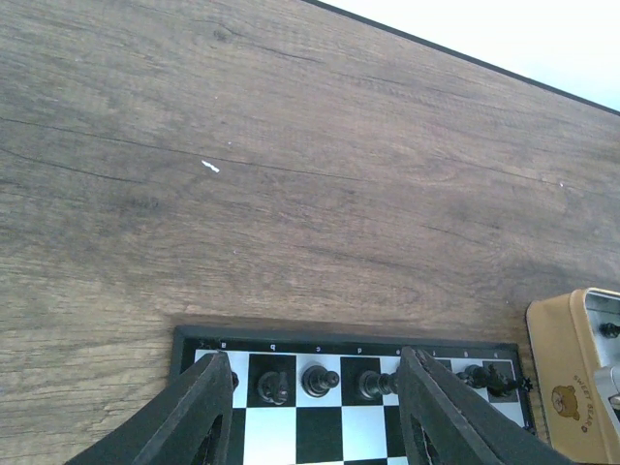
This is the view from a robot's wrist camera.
Lining my fingers up with the board seen at (339, 428) takes a sideways move of 1.6 cm right.
To line up on the board seen at (339, 428), the camera view shows the gripper should go down.
The forward distance from the fingertips along the gripper's axis to the pawn seen at (317, 380) is 10.9 cm.
The vertical component of the pawn seen at (317, 380)'s offset from the gripper axis, in the wrist image, is 11.4 cm down.
The range from the camera to the board seen at (339, 428) is 24.2 cm.
